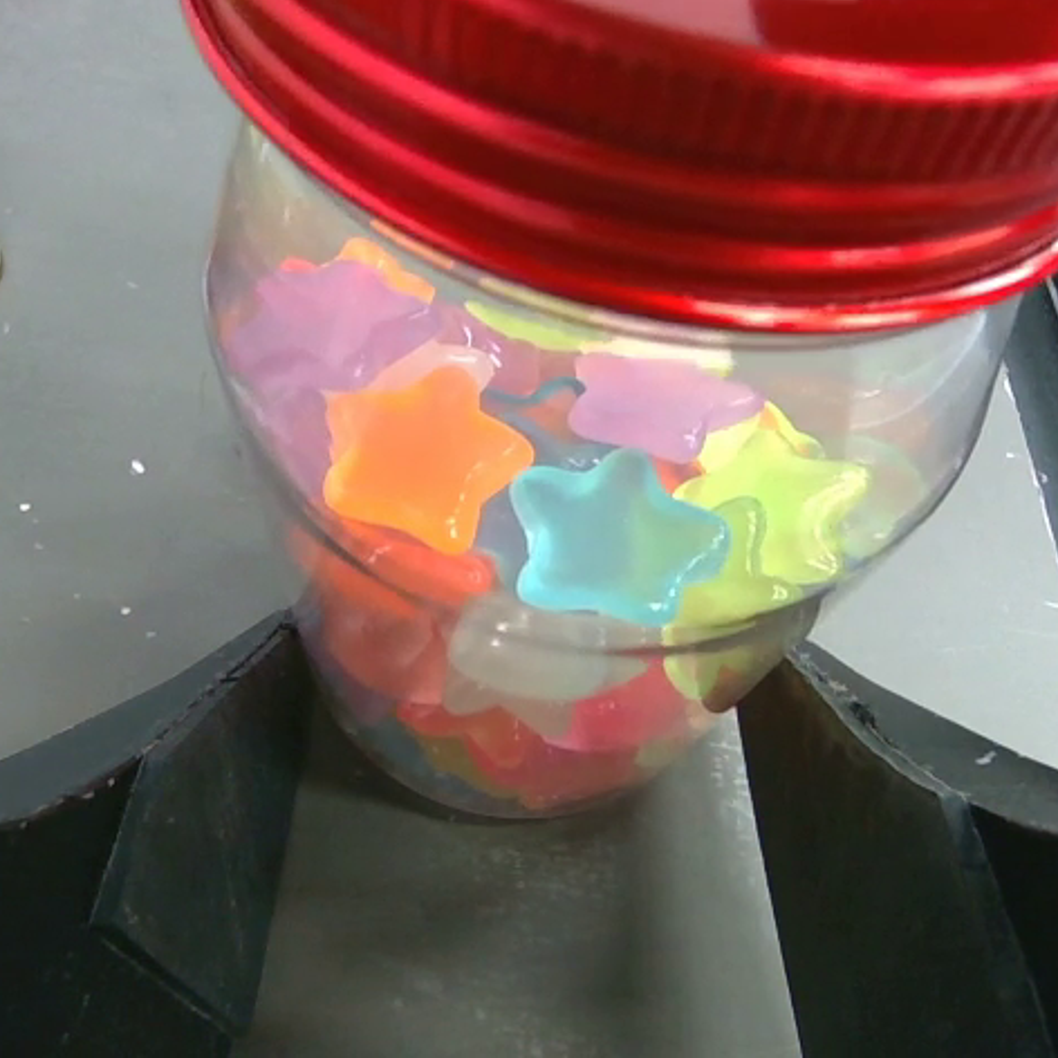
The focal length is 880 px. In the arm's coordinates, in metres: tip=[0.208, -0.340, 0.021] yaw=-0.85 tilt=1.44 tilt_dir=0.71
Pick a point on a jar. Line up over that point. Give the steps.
Jar: at (565, 507)
Spot straight below the gripper: (514, 660)
Error right in the image ≈ -0.004 m
Error up in the image ≈ -0.018 m (measured parallel to the ground, though from here the point appears above the landing spot)
Image right, in the arm's axes = (cos(yaw), sin(yaw)) = (cos(-0.85), sin(-0.85)) = (0.660, -0.751)
Image up, in the arm's axes = (-sin(yaw), cos(yaw)) = (0.751, 0.660)
Move = error right * image right + error up * image up = -0.004 * (0.660, -0.751) + (-0.018) * (0.751, 0.660) = (-0.016, -0.009) m
Target = tip + move = (0.208, -0.340) + (-0.016, -0.009) = (0.192, -0.349) m
Length of the move = sqrt((-0.016)^2 + (-0.009)^2) = 0.018 m
Lined up already (within 0.02 m)? 0.018 < 0.02, so yes
